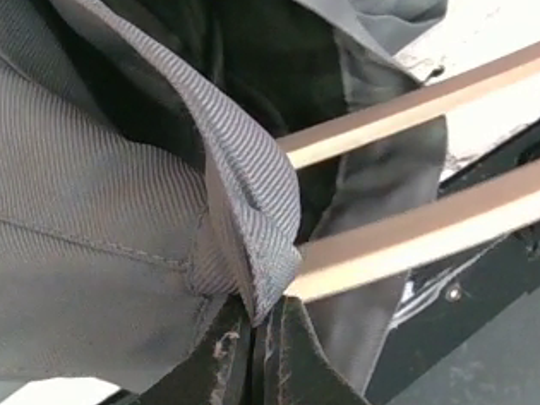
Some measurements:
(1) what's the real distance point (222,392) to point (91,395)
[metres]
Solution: About 0.312 m.
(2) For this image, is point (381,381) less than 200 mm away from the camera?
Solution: No.
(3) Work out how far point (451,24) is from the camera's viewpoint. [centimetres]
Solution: About 44.7 cm.
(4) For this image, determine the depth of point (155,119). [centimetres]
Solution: About 20.5 cm.
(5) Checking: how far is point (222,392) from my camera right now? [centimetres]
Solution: About 9.3 cm.
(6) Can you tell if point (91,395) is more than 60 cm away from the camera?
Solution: No.
